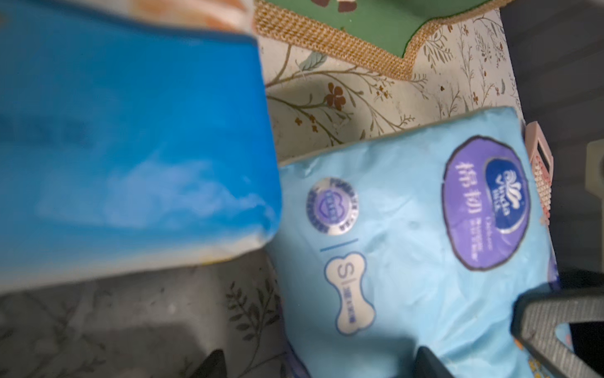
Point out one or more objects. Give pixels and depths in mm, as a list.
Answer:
- white-blue-orange pack (93,141): 36 mm

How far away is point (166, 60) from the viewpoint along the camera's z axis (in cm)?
4.2

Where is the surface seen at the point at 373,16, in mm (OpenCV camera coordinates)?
(45, -99, 176)

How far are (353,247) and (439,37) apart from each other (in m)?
0.271

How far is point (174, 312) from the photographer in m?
0.099

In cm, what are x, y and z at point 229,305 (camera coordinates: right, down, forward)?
(-2.8, 4.3, 11.0)

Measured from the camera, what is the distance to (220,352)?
0.296ft

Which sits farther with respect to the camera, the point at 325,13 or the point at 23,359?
the point at 325,13

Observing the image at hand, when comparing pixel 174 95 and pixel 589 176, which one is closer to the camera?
pixel 174 95

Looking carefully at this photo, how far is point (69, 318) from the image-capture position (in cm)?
8.3

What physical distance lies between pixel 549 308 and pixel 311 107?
0.132m

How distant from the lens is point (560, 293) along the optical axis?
0.099 m

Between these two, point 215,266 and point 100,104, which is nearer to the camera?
point 100,104

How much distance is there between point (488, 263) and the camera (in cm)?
9.4

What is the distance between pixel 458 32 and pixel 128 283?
14.18 inches

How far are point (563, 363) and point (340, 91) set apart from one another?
6.10 inches

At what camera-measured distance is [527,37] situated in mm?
425

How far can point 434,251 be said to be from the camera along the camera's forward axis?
3.35 inches
